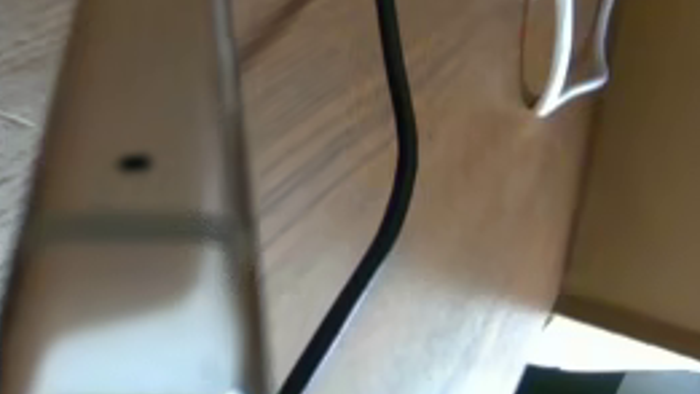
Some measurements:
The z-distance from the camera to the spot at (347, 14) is 229 mm.
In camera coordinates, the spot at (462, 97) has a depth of 362 mm.
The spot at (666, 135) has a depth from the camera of 806 mm.
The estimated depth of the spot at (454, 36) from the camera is 329 mm.
